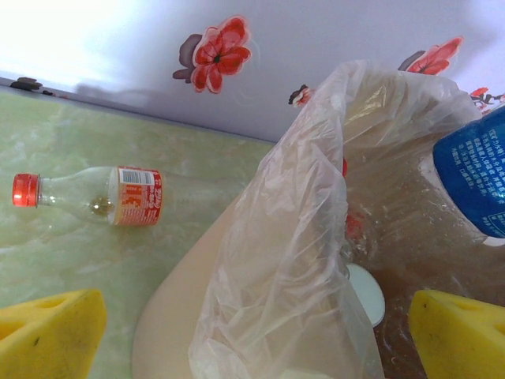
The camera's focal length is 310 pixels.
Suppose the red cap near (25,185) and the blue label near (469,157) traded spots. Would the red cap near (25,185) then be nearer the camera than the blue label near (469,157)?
yes
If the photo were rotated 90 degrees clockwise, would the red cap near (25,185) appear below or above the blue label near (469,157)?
above
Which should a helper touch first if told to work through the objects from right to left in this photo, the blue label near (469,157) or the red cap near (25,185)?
the blue label
